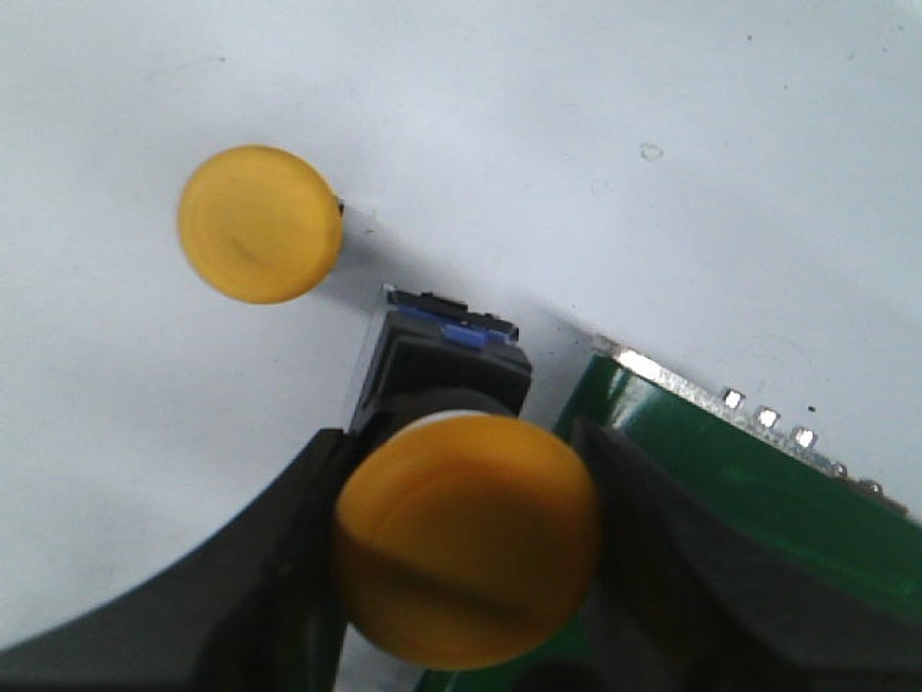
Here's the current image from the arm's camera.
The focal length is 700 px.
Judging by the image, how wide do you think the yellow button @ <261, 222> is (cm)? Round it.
The yellow button @ <261, 222>: about 4 centimetres.

